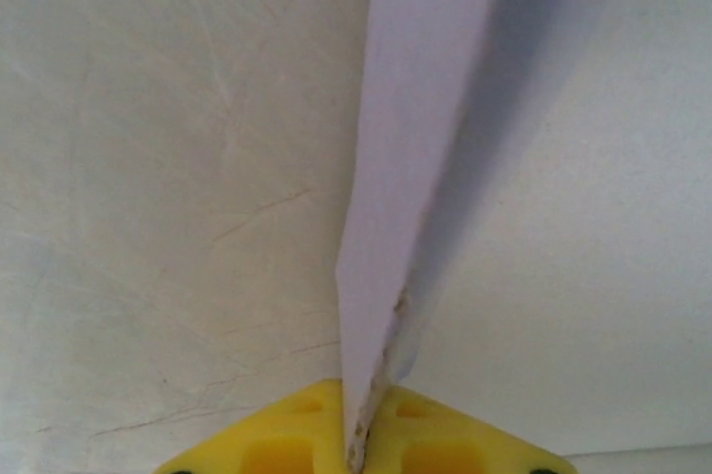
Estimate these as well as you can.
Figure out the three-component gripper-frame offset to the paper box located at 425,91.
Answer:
right by 0.7 centimeters, up by 5.9 centimeters and back by 0.9 centimeters
